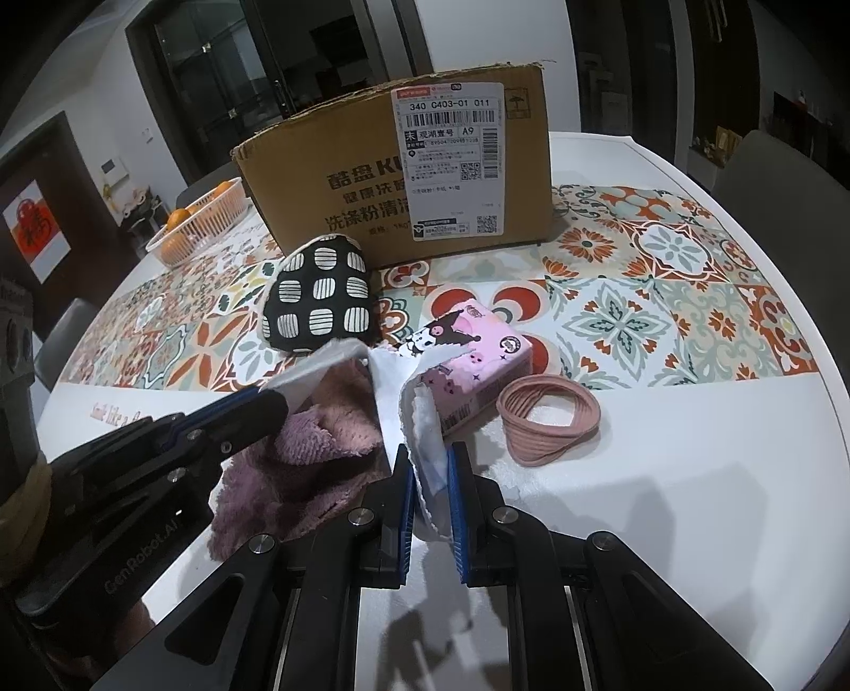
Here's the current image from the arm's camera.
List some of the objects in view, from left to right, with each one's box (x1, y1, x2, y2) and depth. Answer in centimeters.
white plastic basket: [146, 178, 248, 268]; 46.7 cm
orange fruit: [160, 233, 184, 264]; 45.2 cm
orange fruit: [166, 208, 191, 231]; 48.7 cm
gray chair: [176, 161, 241, 208]; 64.8 cm
purple fuzzy cloth: [208, 361, 387, 560]; 13.9 cm
brown cardboard box: [233, 65, 552, 268]; 19.4 cm
black and white pouch: [257, 234, 378, 353]; 21.0 cm
pink tissue pack: [400, 299, 532, 435]; 15.2 cm
pink hair tie: [497, 374, 601, 467]; 14.2 cm

